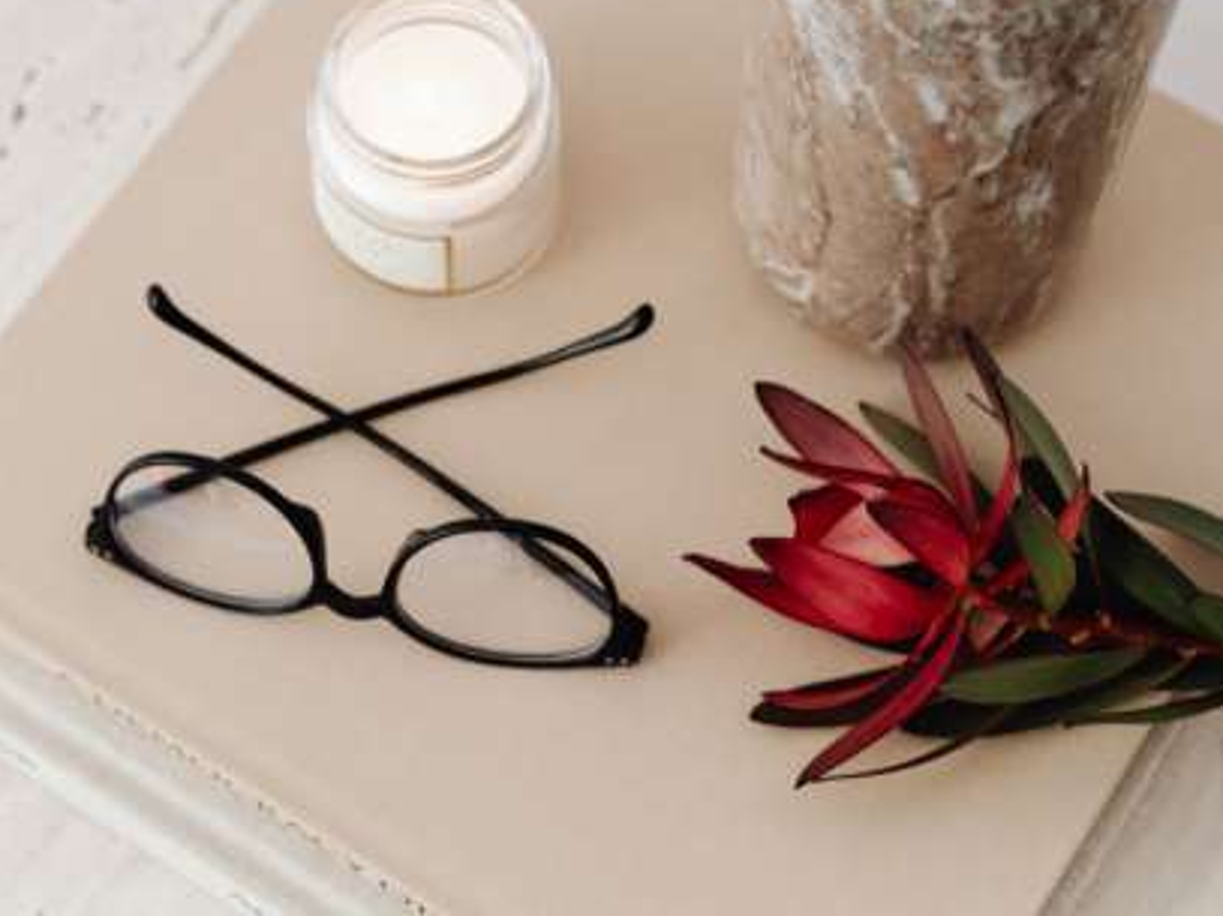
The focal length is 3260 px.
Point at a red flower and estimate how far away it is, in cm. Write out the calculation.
Position in the image: (887, 560)
Endpoints: (830, 776), (921, 364)
Size in the image = √((921 − 830)² + (776 − 364)²) = 422 px
True size ≈ 9.7 cm
Depth = focal length × true size ÷ size in the image = 3260 × 9.7 ÷ 422 = 74.9 cm
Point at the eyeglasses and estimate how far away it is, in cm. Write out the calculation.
Position in the image: (431, 569)
Endpoints: (112, 485), (641, 617)
Size in the image = √((641 − 112)² + (617 − 485)²) = 545 px
True size ≈ 13.5 cm
Depth = focal length × true size ÷ size in the image = 3260 × 13.5 ÷ 545 = 80.8 cm
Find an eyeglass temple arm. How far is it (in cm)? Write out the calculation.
Position in the image: (377, 436)
Endpoints: (148, 298), (599, 593)
Size in the image = √((599 − 148)² + (593 − 298)²) = 539 px
True size ≈ 13.6 cm
Depth = focal length × true size ÷ size in the image = 3260 × 13.6 ÷ 539 = 82.3 cm
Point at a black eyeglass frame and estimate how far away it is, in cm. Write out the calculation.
Position in the image: (422, 539)
Endpoints: (127, 467), (608, 569)
Size in the image = √((608 − 127)² + (569 − 467)²) = 492 px
True size ≈ 12.0 cm
Depth = focal length × true size ÷ size in the image = 3260 × 12.0 ÷ 492 = 79.5 cm
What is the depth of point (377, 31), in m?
0.833
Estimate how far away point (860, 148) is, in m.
0.748
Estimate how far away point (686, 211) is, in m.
0.856
